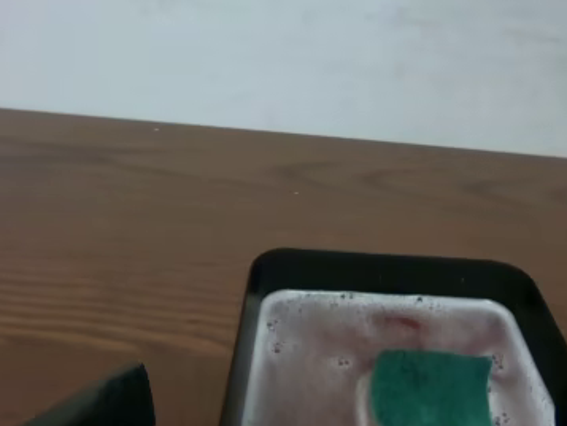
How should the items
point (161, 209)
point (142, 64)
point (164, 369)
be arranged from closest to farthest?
point (164, 369), point (161, 209), point (142, 64)

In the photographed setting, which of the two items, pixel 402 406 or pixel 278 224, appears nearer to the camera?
pixel 402 406

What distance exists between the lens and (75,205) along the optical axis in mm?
466

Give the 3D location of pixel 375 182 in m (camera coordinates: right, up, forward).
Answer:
(0.095, 0.032, 0.522)

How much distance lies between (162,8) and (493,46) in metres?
0.359

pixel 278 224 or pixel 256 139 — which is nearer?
pixel 278 224

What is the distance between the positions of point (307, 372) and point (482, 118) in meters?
0.417

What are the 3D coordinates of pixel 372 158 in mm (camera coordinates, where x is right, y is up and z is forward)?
(100, 61, 570)

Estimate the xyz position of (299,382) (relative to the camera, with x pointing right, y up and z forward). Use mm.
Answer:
(10, -96, 295)

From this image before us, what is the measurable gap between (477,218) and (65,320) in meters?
0.348

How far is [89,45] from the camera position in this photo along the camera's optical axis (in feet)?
1.937

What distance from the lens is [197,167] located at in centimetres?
53.4

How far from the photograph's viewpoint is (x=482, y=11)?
1.734 ft

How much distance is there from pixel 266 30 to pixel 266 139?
11.8 centimetres

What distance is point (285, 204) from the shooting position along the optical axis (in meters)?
0.478

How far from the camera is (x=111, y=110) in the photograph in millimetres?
628

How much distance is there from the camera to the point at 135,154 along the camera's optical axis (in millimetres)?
552

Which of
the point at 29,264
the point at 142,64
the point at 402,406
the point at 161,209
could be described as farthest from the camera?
the point at 142,64

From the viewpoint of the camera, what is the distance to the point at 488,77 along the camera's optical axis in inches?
22.18

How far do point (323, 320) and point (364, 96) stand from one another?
33.2 centimetres

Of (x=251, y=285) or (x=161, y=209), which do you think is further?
(x=161, y=209)

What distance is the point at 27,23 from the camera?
0.585 m

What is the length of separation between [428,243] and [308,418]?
0.682ft
